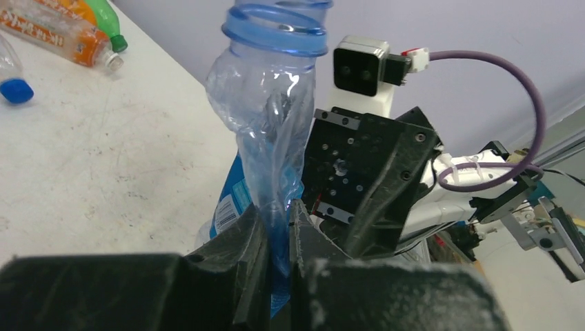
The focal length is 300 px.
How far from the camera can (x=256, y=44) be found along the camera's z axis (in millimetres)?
114

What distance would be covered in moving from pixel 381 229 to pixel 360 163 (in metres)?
0.057

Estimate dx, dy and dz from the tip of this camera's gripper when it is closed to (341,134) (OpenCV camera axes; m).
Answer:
(0.049, -0.047, 0.108)

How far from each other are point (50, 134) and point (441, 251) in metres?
1.511

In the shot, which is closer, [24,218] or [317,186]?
[317,186]

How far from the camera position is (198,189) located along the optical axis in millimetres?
522

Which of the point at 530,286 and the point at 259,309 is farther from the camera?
the point at 530,286

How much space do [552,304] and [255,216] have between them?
8.905ft

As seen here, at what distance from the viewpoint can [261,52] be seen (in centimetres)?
11.5

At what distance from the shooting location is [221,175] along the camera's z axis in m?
0.584

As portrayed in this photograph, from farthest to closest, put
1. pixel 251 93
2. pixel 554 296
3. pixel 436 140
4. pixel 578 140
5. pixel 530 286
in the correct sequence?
pixel 530 286 > pixel 554 296 > pixel 578 140 > pixel 436 140 > pixel 251 93

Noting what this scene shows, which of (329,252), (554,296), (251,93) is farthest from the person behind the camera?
(554,296)

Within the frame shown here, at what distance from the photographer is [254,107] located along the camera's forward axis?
0.385 ft

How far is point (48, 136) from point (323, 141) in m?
0.385

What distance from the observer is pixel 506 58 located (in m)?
0.643

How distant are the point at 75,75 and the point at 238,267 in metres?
0.579

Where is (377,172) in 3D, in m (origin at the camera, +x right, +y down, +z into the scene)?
(0.069, 0.002, 0.237)

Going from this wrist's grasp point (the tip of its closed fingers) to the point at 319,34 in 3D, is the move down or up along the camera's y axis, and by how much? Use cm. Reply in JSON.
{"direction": "up", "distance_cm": 7.1}

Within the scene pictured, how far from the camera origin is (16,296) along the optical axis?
1.23 inches

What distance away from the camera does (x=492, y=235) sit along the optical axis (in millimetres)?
2595

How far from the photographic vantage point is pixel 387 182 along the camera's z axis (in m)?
0.204

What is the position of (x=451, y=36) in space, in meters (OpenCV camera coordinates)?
(0.345, -0.286, 0.635)

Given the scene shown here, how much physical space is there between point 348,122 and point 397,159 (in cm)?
6.0

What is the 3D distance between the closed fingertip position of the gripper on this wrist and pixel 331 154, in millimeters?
120

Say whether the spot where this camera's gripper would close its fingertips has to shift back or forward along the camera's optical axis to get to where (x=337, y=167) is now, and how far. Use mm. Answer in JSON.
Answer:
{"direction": "forward", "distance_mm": 104}

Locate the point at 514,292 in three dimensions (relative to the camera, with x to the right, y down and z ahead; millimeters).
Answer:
(1656, 910, 2185)

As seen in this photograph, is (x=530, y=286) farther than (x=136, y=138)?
Yes
